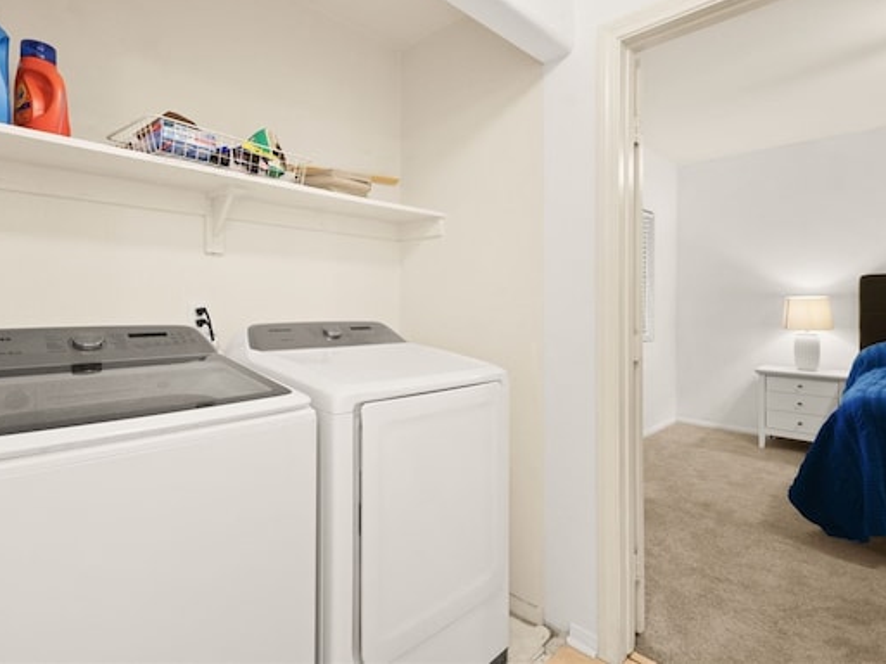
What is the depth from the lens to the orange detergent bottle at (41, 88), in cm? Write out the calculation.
Edges: (41, 40), (40, 131)
Actual size across the line of sight: about 23.4 cm
Apparent size = sqrt((41 - 40)^2 + (131 - 40)^2) = 91 px
Focal length: about 500 px
Depth = focal length * actual size / apparent size = 500 * 23.4 / 91 = 128.6 cm
